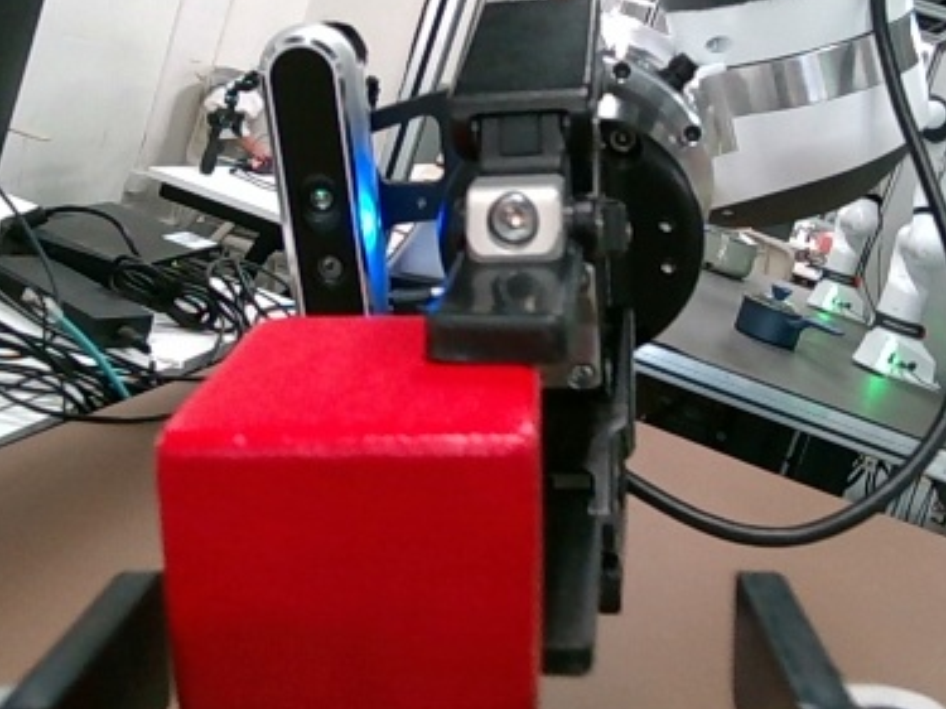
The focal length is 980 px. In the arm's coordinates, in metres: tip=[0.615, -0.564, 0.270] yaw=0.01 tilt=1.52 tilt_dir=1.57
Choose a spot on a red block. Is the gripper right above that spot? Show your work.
Red block: pixel (346, 478)
Going straight down, the gripper lands at: (453, 592)
Error right in the image ≈ -0.021 m
Error up in the image ≈ -0.037 m, ignoring height (the point only appears above the landing spot because of the viewpoint)
Image right, in the arm's axes = (cos(yaw), sin(yaw)) = (cos(0.01), sin(0.01)) = (1.000, 0.010)
Image up, in the arm's axes = (-sin(yaw), cos(yaw)) = (-0.010, 1.000)
Move = error right × image right + error up × image up = -0.021 × (1.000, 0.010) + (-0.037) × (-0.010, 1.000) = (-0.021, -0.037) m
Goal = tip + move = (0.615, -0.564) + (-0.021, -0.037) = (0.594, -0.601) m
Distance to move = √((-0.021)² + (-0.037)²) = 0.043 m
Lined up (within 0.02 m)? 0.043 ≥ 0.02, so no
